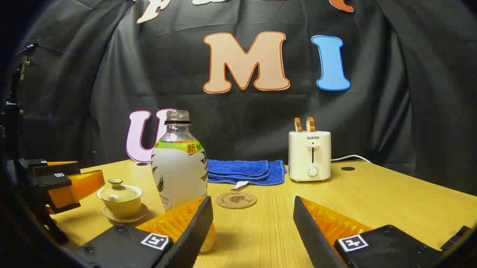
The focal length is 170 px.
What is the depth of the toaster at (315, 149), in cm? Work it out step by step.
Actual span ≈ 12.4 cm
Endpoints: (289, 149), (331, 149)
Apparent span = 331 − 289 = 42 px
Depth = focal length × actual span ÷ apparent span = 170 × 12.4 ÷ 42 = 50.2 cm
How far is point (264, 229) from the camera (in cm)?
23.8
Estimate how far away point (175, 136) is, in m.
0.156
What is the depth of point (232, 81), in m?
0.711
